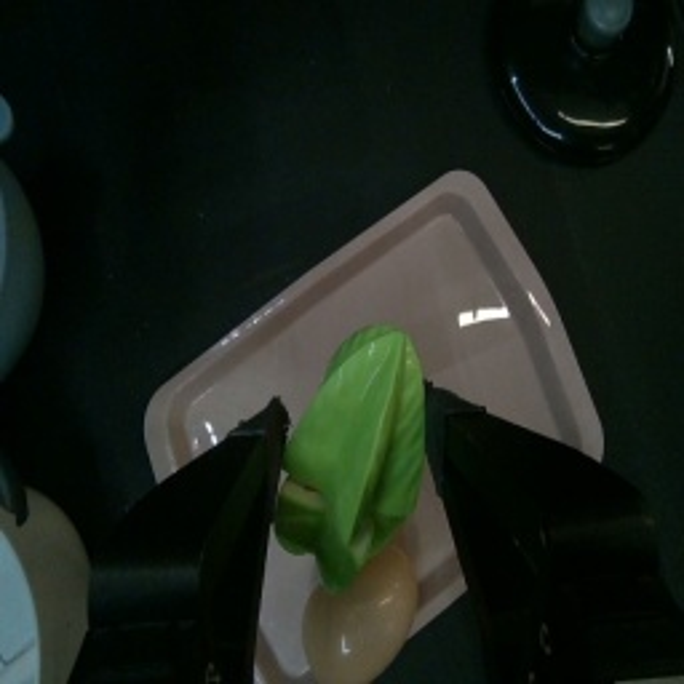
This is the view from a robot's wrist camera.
<question>Depth reading at the surface at [599, 94] (m)? Leave out the unit.</question>
<answer>0.261</answer>
<question>Find the distance between the surface at [525, 132] and the camera. (Unit: m) Leave out the unit.</question>
<answer>0.275</answer>
<question>depth of the pale pink plate at pixel [495, 321]
(Unit: m) Leave out the unit.</question>
<answer>0.265</answer>
<question>How far away from the viewer does the surface at [76, 121] sit (m)? Leave out the unit.</question>
<answer>0.277</answer>
<question>Estimate how far from the lens the surface at [407, 295] is. (Unit: m) Leave out the unit.</question>
<answer>0.265</answer>
<question>the depth at the surface at [209, 236] (m)? Leave out the unit.</question>
<answer>0.271</answer>
<question>in the picture how much farther away the surface at [458, 650] is than the surface at [164, 621]
(Unit: m) Leave out the unit.</question>
<answer>0.179</answer>
<question>Not the pixel distance, the real one: how far is the surface at [76, 121] from the pale pink plate at pixel [495, 321] (m)? Leave out the unit.</question>
<answer>0.294</answer>
